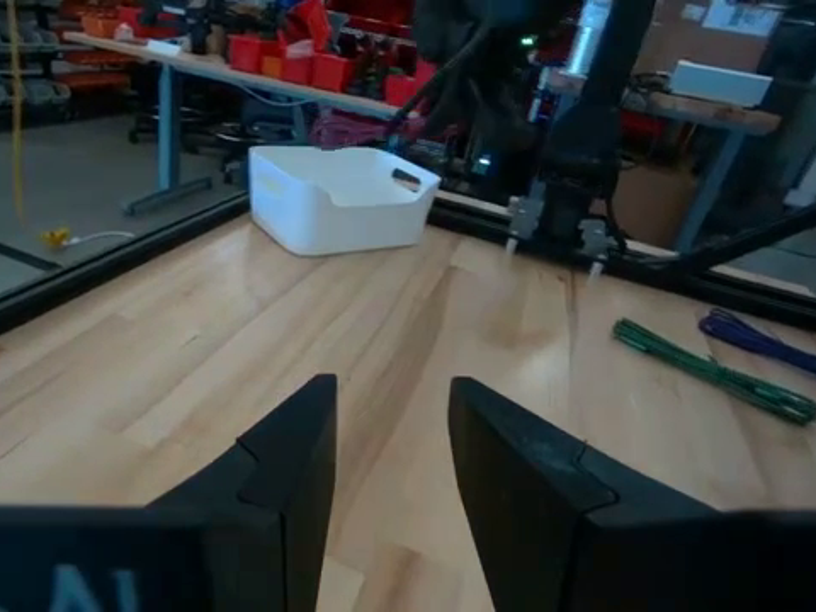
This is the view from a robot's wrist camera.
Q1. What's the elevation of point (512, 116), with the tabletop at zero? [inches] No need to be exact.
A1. ~7 inches.

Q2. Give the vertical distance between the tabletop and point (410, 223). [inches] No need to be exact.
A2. ~1 inch.

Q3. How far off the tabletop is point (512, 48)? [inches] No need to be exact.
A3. ~9 inches.

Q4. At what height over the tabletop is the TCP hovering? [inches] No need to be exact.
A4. ~7 inches.

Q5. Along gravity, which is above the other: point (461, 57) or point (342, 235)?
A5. Point (461, 57).

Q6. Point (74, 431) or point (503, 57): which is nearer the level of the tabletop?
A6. Point (74, 431).

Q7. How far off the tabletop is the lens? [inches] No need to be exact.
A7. ~10 inches.

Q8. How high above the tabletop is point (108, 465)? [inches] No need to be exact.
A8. ~0 inches.

